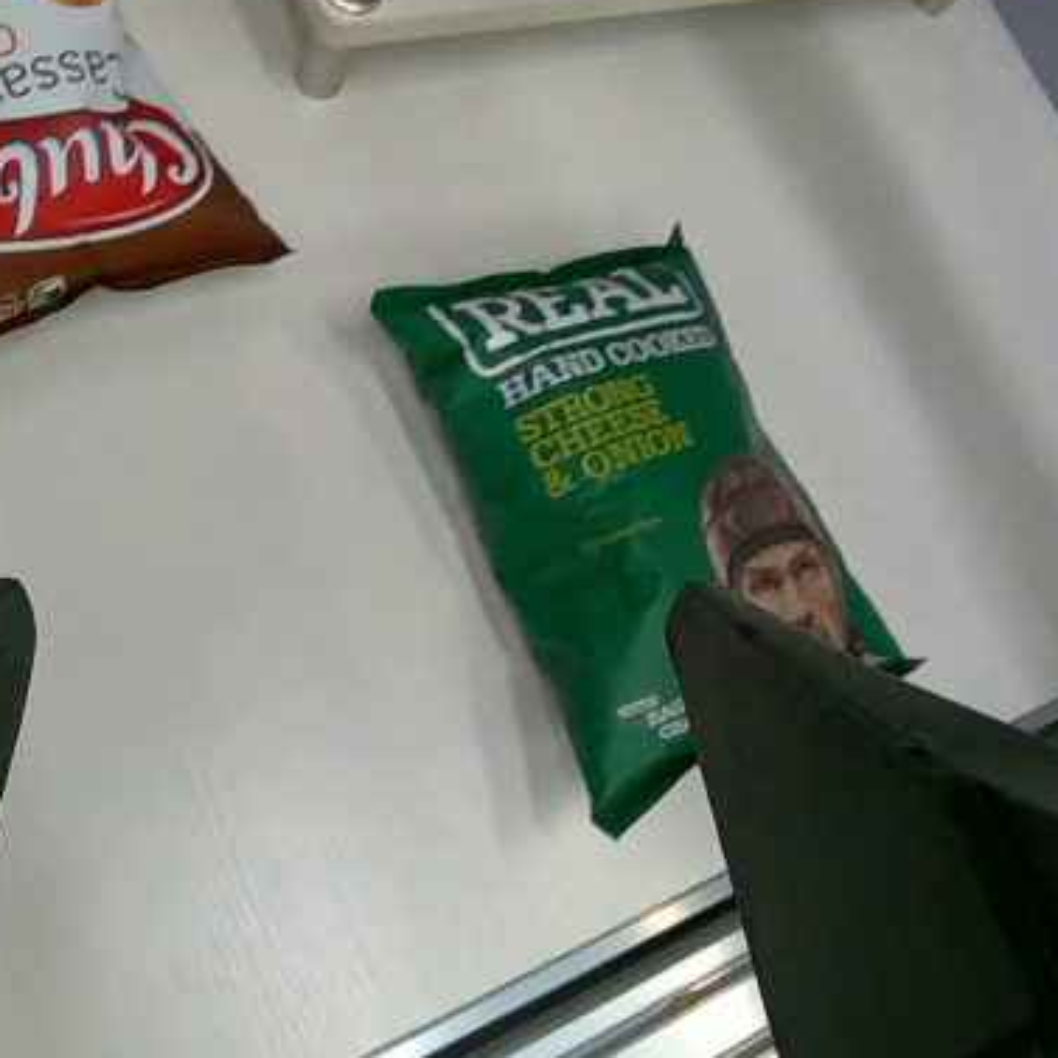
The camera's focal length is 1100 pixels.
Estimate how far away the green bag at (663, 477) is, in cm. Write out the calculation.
True size: about 13.8 cm
Endpoints: (495, 566), (759, 427)
Size in pixels = sqrt((759 - 495)^2 + (566 - 427)^2) = 298 px
Depth = focal length * true size / size in pixels = 1100 * 13.8 / 298 = 50.9 cm
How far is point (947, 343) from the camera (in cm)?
63.4
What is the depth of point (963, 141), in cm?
70.4
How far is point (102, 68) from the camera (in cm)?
43.8
